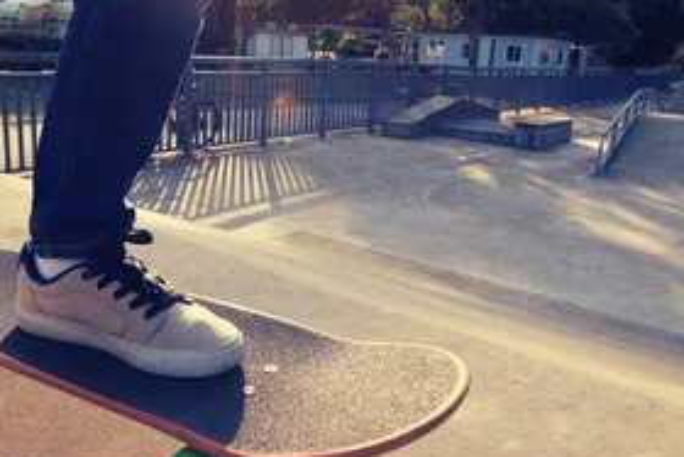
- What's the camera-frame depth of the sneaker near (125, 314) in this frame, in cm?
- Around 100.1 centimetres
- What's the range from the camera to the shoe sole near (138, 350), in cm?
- Around 98.7 centimetres
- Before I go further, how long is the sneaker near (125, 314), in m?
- Around 0.294 metres
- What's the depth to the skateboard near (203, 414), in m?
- Around 0.911 metres
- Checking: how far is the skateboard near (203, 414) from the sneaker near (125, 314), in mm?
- Around 175 millimetres
